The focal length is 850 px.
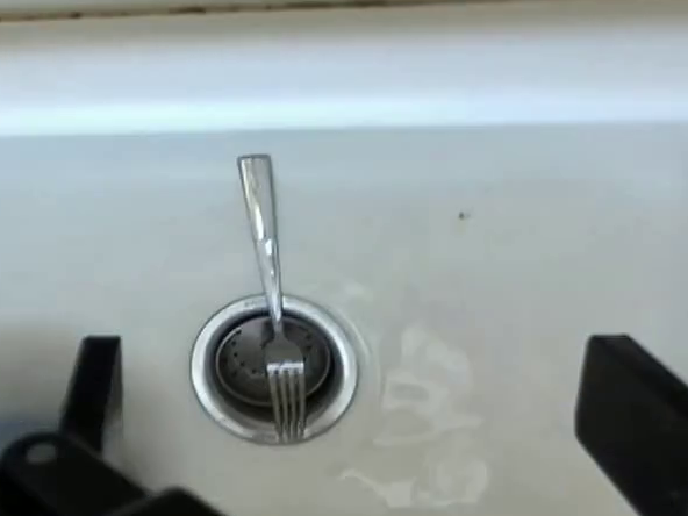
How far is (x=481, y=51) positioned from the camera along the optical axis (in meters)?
0.33

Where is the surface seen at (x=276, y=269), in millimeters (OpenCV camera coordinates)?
(-45, 7, 554)

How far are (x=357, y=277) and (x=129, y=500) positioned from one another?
0.46m

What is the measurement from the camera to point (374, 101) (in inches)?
13.05

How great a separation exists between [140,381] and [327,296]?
5.63 inches

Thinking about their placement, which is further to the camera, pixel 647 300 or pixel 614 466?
pixel 647 300

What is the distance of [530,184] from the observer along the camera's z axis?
53.9 centimetres

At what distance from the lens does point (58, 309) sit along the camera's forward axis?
1.814 ft

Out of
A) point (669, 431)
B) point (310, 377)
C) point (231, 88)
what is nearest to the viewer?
point (669, 431)

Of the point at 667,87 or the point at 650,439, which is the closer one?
the point at 650,439

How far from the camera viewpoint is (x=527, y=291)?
1.843ft

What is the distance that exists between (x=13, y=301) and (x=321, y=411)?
223mm

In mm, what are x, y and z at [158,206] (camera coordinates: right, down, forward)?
(-118, -33, 534)

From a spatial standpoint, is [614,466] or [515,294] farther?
[515,294]

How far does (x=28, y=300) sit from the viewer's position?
0.55m

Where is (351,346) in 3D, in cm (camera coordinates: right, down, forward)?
(0.4, 5.9, 57.6)

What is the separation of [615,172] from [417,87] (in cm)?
24.5

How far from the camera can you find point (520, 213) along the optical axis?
54.5 centimetres

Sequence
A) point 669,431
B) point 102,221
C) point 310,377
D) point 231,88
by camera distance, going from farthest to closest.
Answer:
point 310,377, point 102,221, point 231,88, point 669,431

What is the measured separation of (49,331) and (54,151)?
12.8cm

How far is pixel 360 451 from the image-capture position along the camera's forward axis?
0.60 metres

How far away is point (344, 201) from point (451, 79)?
21.6 centimetres

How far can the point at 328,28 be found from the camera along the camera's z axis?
1.069 ft
